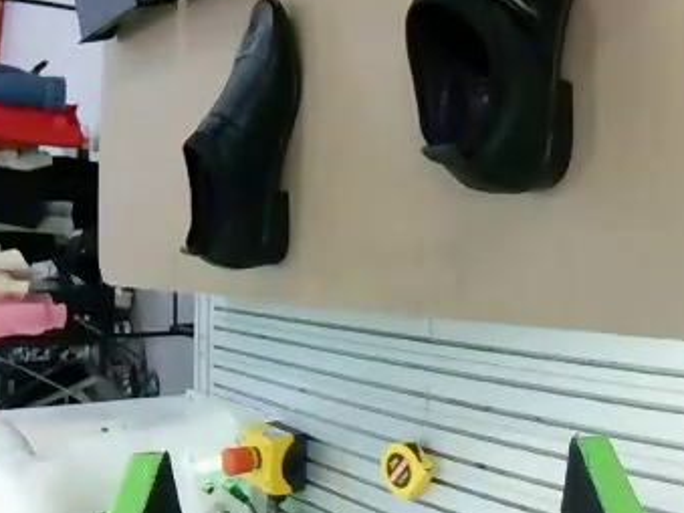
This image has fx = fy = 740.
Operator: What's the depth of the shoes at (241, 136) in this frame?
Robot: 0.677 m.
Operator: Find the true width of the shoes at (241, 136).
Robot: 0.096 m.
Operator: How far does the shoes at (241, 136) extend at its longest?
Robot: 0.261 m.
